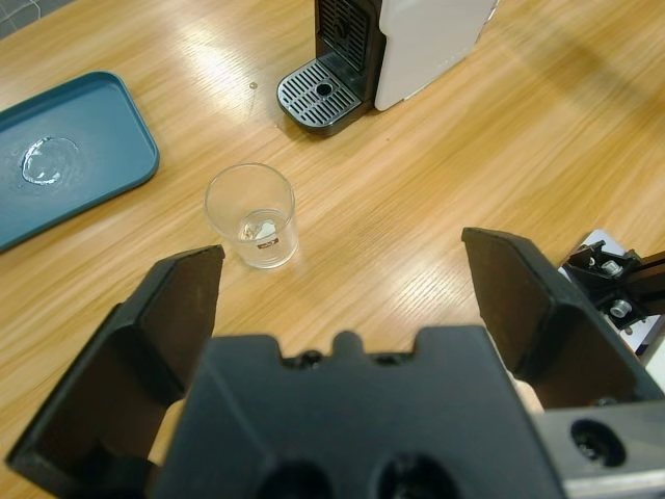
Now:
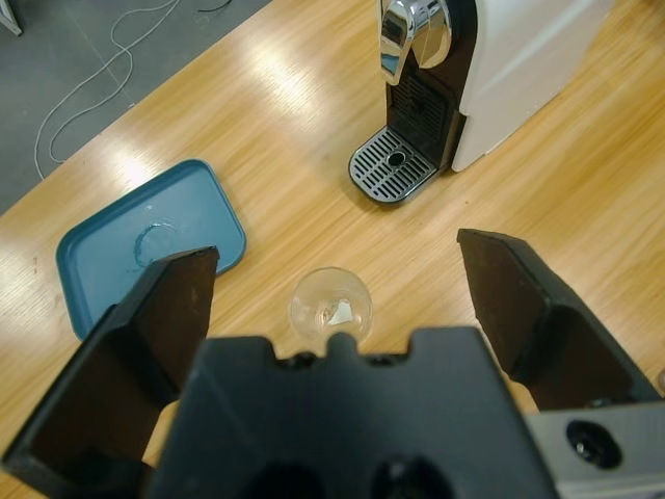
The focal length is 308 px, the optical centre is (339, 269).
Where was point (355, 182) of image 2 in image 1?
[283, 106]
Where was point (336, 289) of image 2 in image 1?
[259, 209]
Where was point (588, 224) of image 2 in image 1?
[486, 164]
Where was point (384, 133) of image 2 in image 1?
[313, 65]
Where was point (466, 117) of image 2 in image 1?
[385, 39]
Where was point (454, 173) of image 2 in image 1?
[377, 112]
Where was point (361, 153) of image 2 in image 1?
[289, 80]
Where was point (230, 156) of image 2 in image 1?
[145, 74]
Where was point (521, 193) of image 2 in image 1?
[433, 136]
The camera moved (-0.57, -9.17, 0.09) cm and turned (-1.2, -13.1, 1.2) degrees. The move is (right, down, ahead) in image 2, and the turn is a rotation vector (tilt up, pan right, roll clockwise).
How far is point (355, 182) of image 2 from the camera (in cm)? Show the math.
In image 1: (283, 106)
Lens distortion: small
Without the rotation = (283, 106) rotated by (1.2, 13.1, -1.2) degrees = (350, 101)
Parallax in y = 101 - 182 = -81 px
Pixels from centre = 101 - 269 = -168 px
Depth = (focal length * move down - pixels from centre * move ahead) / parallax = (308 * (-9.17) - (-168) * 0.09) / (-81) = (-2824.36 - (-15.12)) / (-81) = -2809.24 / (-81) = 34.7 cm
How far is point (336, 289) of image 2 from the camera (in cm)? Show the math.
In image 1: (259, 209)
Lens distortion: small
Without the rotation = (259, 209) rotated by (1.2, 13.1, -1.2) degrees = (330, 205)
Parallax in y = 205 - 289 = -84 px
Pixels from centre = 205 - 269 = -64 px
Depth = (focal length * move down - pixels from centre * move ahead) / parallax = (308 * (-9.17) - (-64) * 0.09) / (-84) = (-2824.36 - (-5.76)) / (-84) = -2818.6 / (-84) = 33.6 cm
